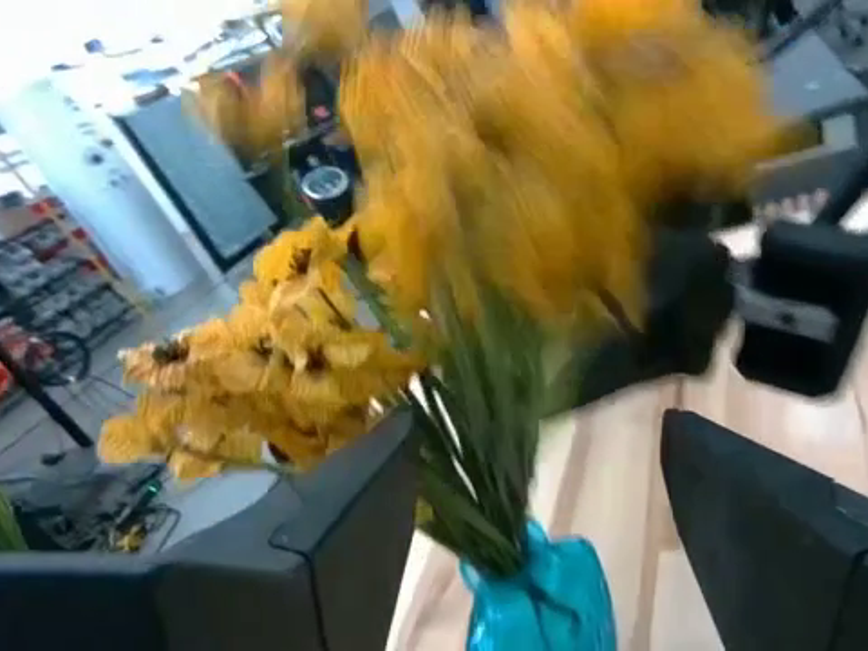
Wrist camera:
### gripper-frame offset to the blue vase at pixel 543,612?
right by 0.015 metres / down by 0.165 metres / forward by 0.119 metres

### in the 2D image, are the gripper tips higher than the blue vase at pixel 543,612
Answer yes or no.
yes

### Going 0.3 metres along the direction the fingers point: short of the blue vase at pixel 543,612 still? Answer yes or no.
no

